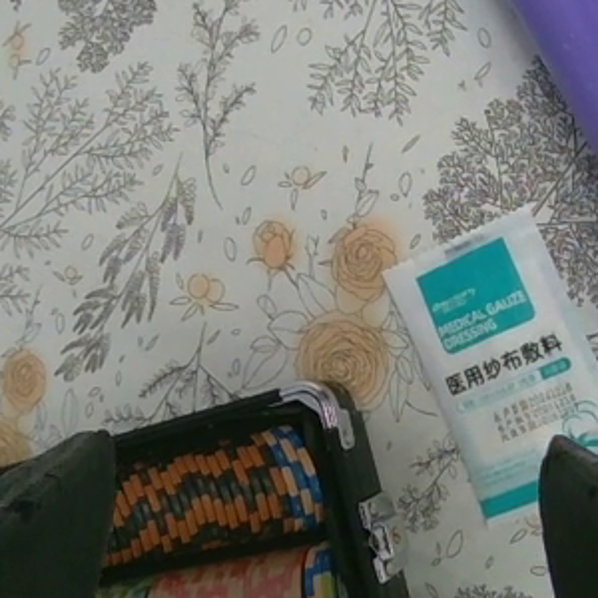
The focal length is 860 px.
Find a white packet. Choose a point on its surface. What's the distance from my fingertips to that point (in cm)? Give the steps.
Where the fingertips would meet: at (320, 452), depth: about 14.9 cm
White packet: at (519, 383), depth: about 30.7 cm
Ahead = object depth - fingertip depth = 30.7 - 14.9 = 15.8 cm
Right of the fingertips: about 6.9 cm
Down from the fingertips: about -0.5 cm
Total distance = sqrt(ahead^2 + right^2 + down^2) = sqrt(15.8^2 + 6.9^2 + (-0.5)^2) = 17.2 cm
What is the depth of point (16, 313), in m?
0.400
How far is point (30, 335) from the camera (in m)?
0.397
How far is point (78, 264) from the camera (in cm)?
38.6
